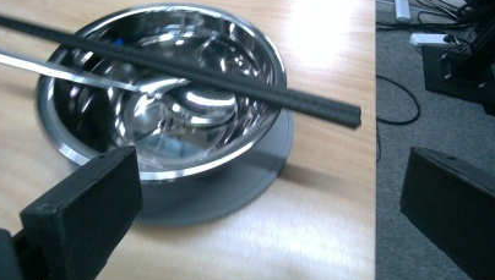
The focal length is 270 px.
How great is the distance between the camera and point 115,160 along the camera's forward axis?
0.234ft

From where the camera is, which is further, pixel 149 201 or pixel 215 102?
pixel 215 102

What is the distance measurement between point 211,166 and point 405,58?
1413mm

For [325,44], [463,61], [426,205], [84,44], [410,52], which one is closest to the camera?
[426,205]

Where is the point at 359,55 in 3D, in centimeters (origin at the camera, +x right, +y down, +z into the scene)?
(10.5, -8.0, 25.0)

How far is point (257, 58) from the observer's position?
17.5 centimetres

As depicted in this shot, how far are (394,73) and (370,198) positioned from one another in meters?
1.21

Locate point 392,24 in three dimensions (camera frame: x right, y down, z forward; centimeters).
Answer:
(75.9, -60.3, 138.8)

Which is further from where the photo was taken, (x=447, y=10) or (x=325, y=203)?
(x=447, y=10)

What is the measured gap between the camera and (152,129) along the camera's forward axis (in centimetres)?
18.1

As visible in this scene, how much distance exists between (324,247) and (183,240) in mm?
81

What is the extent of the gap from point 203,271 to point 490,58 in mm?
1431

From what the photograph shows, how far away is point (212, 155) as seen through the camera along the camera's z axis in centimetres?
12.7

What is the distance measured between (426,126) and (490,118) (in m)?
0.30

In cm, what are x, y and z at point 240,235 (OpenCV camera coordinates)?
(-0.4, 5.5, 15.4)

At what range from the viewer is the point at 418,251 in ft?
2.56

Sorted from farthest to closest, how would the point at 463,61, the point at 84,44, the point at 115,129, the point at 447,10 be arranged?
the point at 447,10 > the point at 463,61 > the point at 115,129 > the point at 84,44

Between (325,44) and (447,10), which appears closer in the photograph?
(325,44)

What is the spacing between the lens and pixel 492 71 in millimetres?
1212

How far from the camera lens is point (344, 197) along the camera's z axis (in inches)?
6.74

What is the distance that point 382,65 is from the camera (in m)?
1.21

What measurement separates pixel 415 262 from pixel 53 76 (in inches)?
36.92

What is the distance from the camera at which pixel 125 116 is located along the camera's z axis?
17.9 cm
